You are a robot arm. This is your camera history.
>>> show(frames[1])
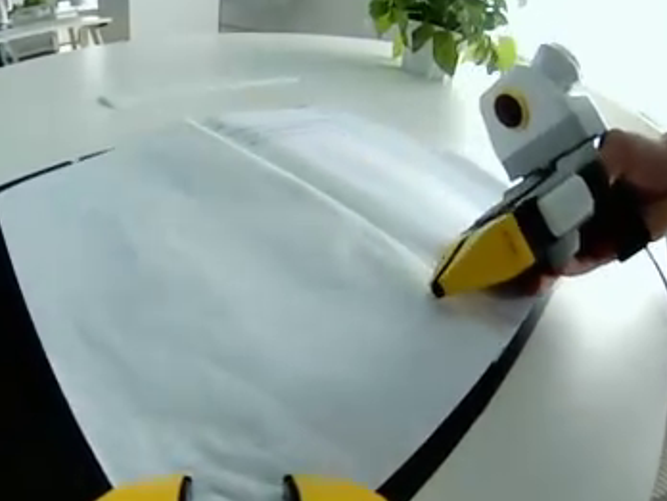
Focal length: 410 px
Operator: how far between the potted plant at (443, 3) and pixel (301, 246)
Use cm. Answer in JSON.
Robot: {"result_cm": 77.2}
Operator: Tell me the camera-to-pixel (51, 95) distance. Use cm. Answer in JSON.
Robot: {"result_cm": 42.4}
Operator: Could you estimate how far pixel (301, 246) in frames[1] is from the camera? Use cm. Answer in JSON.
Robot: {"result_cm": 21.5}
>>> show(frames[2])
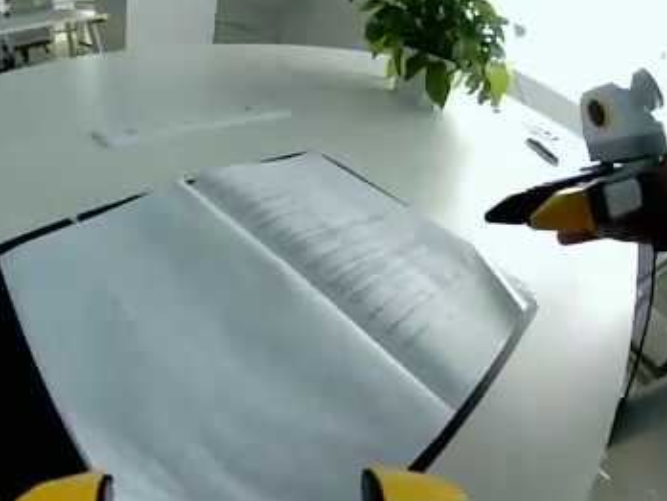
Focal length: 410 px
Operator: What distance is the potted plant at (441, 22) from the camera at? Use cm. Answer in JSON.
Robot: {"result_cm": 74.8}
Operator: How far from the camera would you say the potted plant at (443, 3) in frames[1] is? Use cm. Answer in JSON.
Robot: {"result_cm": 71.9}
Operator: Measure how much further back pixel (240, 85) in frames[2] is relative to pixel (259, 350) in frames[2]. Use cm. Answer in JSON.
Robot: {"result_cm": 46.5}
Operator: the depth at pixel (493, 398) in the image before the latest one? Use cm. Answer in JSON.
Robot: {"result_cm": 16.6}
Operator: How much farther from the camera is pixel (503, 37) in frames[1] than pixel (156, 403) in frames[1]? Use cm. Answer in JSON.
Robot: {"result_cm": 65.7}
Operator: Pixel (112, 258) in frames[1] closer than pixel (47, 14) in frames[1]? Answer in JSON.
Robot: {"result": true}
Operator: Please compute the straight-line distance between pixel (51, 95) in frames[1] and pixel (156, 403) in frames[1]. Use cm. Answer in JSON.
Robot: {"result_cm": 51.1}
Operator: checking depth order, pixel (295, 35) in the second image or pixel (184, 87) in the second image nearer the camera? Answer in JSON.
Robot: {"result": "pixel (184, 87) in the second image"}
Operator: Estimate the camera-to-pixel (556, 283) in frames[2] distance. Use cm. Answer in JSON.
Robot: {"result_cm": 41.5}
